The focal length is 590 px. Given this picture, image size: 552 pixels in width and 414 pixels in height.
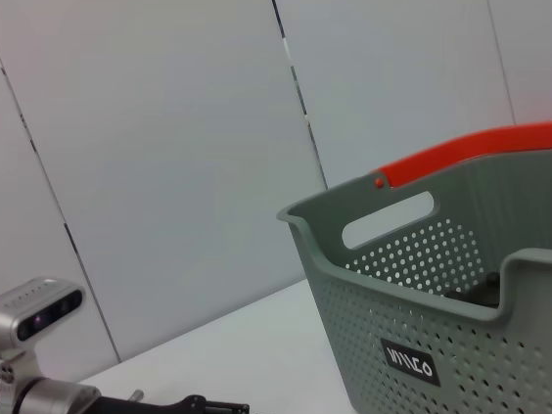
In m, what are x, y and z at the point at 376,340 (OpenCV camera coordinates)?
(0.072, 0.096, 0.427)

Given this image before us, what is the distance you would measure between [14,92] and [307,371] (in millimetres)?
523

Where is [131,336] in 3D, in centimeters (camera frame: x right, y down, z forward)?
(-20.9, 18.7, 86.1)

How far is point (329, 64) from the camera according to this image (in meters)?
0.848

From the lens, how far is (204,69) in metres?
0.862

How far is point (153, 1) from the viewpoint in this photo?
831 mm

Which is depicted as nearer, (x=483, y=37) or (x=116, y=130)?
(x=483, y=37)

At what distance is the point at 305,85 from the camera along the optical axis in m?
0.910

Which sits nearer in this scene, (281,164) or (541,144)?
(541,144)

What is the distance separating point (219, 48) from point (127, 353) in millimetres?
462

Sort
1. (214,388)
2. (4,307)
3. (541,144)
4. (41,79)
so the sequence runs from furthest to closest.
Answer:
1. (41,79)
2. (214,388)
3. (541,144)
4. (4,307)

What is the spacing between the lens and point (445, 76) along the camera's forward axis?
0.672 metres

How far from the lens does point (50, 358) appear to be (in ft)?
2.719

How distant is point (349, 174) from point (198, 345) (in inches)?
13.16

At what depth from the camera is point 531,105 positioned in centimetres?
58.3

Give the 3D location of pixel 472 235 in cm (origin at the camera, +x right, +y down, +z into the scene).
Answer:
(20.3, 2.9, 61.8)

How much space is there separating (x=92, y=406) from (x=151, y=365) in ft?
1.144

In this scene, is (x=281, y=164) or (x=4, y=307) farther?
(x=281, y=164)

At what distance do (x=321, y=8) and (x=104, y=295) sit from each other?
1.657ft

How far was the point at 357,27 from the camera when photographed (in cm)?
77.5

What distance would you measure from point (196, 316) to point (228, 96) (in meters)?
0.332

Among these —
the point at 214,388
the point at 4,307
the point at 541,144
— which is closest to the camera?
the point at 4,307

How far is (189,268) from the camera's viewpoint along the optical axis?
0.881m
